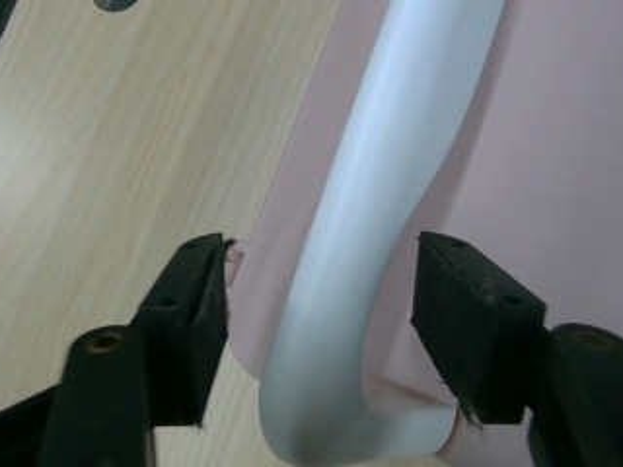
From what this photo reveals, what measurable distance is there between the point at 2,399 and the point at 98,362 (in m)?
0.329

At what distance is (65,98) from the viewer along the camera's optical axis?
0.327m

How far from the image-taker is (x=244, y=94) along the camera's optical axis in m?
0.311

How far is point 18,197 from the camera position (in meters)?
0.320

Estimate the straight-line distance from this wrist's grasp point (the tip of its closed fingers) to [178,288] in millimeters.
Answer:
46

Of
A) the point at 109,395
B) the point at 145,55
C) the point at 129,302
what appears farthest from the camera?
the point at 145,55

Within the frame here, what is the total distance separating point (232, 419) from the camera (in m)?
0.284

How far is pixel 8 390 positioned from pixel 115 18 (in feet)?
0.987

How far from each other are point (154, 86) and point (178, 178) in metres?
0.077

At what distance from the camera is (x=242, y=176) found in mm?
304

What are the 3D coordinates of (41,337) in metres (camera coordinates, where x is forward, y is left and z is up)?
(0.304, 0.202, -0.078)

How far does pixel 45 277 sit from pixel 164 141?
0.138 metres

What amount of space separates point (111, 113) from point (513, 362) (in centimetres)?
33.2

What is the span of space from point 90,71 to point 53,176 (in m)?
0.089

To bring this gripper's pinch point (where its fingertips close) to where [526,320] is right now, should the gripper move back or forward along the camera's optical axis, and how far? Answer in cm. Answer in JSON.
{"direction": "back", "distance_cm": 4.2}

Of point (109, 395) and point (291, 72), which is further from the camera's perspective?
point (291, 72)

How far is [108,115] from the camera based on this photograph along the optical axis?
321mm

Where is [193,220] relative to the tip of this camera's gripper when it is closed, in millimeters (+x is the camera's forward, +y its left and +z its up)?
(189, 89, 17)

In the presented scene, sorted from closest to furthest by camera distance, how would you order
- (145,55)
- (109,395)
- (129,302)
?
(109,395) → (129,302) → (145,55)

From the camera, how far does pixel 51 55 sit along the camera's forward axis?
33.3cm

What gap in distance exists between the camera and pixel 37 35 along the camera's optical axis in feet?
1.104

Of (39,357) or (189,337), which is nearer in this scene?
(189,337)

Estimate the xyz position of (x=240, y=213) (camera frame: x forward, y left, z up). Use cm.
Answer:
(30.1, 5.1, 1.5)

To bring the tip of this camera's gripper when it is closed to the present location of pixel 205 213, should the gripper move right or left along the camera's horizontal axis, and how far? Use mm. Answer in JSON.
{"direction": "left", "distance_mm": 80}

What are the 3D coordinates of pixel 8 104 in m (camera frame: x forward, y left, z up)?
(0.331, 0.249, 0.106)

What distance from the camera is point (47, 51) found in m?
0.333
